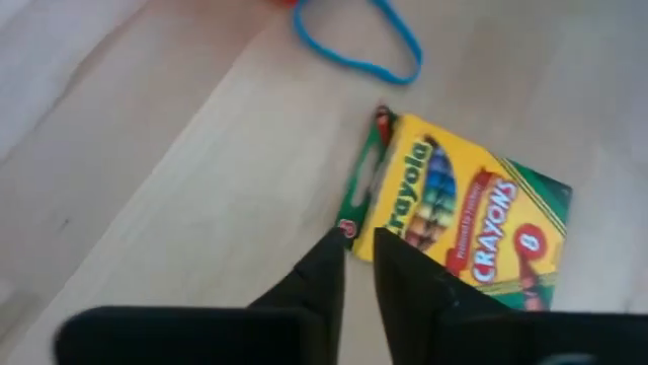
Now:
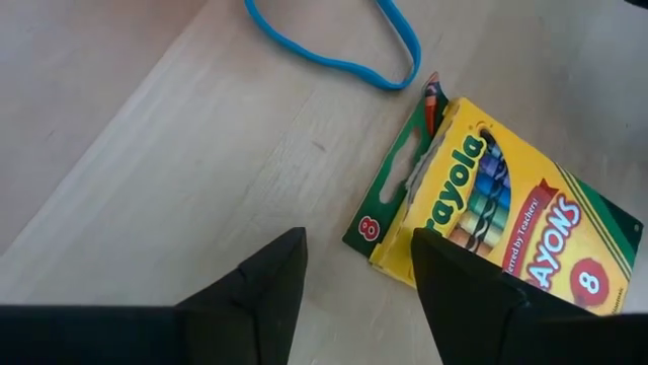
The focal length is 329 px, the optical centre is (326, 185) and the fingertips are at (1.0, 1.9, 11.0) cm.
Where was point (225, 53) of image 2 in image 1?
[277, 59]
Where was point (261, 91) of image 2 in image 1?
[302, 85]
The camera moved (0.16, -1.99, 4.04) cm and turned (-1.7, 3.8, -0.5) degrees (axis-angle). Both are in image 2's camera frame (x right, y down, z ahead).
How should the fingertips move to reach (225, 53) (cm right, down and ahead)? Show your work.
Same point in image 1: (277, 59)
Lens distortion: small
With the camera's turn undone = (277, 59) rotated by (1.7, -3.8, 0.5) degrees = (255, 46)
Parallax in x = 255 - 225 = 30 px
Pixels from centre = 255 - 326 = -71 px
Depth = (focal length * move right - pixels from centre * move ahead) / parallax = (329 * 0.16 - (-71) * 4.04) / 30 = (52.64 - (-286.84)) / 30 = 339.48 / 30 = 11.3 cm
Right of the camera = (x - centre x) * depth / focal length = (225 - 326) * 11.3 / 329 = -3.5 cm
Down from the camera = (y - centre y) * depth / focal length = (53 - 185) * 11.3 / 329 = -4.5 cm
Offset = (right, down, depth) - fingertips = (-3.5, -4.5, 11.3) - (1.0, 1.9, 11.0) = (-4.5, -6.4, 0.3) cm
Would closing now pinch that exact spot? no
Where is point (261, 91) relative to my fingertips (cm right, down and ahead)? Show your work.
Same point in image 1: (302, 85)
Lens distortion: small
With the camera's turn undone = (302, 85) rotated by (1.7, -3.8, 0.5) degrees = (281, 73)
Parallax in x = 281 - 261 = 20 px
Pixels from centre = 281 - 326 = -45 px
Depth = (focal length * move right - pixels from centre * move ahead) / parallax = (329 * 0.16 - (-45) * 4.04) / 20 = (52.64 - (-181.8)) / 20 = 234.44 / 20 = 11.7 cm
Right of the camera = (x - centre x) * depth / focal length = (261 - 326) * 11.7 / 329 = -2.3 cm
Down from the camera = (y - centre y) * depth / focal length = (91 - 185) * 11.7 / 329 = -3.3 cm
Offset = (right, down, depth) - fingertips = (-2.3, -3.3, 11.7) - (1.0, 1.9, 11.0) = (-3.3, -5.2, 0.7) cm
Would closing now pinch that exact spot? no
